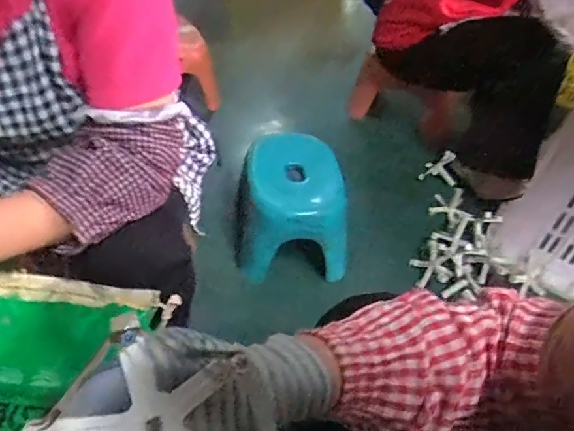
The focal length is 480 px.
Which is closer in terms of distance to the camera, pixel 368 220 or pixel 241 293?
pixel 241 293

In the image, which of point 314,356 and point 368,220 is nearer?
point 314,356

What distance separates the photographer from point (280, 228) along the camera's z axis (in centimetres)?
95.1

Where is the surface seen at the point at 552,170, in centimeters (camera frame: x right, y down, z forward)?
(60.6, -10.3, 109.9)

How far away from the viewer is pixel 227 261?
1.016 metres

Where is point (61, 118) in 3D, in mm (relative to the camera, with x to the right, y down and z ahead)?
(-260, -112, 563)

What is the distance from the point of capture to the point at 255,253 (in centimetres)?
99.7

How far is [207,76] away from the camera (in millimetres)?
1384

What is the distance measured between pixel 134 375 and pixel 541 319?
287 mm

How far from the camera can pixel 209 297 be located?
3.390 ft

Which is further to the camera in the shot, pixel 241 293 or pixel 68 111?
pixel 241 293

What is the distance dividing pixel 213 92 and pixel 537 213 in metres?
0.928

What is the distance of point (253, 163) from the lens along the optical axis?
1.010m

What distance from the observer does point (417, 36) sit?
130.6 cm

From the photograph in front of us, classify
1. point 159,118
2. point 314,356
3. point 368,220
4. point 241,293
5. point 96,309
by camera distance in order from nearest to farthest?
point 314,356 → point 96,309 → point 159,118 → point 241,293 → point 368,220

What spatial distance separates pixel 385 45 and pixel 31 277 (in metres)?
1.221

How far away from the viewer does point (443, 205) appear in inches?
49.19

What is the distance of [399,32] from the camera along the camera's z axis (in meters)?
1.292

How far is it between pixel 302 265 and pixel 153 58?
1.848 feet

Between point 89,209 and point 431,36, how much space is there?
43.52 inches

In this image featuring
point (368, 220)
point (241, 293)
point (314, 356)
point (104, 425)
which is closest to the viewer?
point (104, 425)

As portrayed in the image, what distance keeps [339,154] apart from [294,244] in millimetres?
2046

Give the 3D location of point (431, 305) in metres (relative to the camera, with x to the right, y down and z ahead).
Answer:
(0.111, 0.069, 0.370)
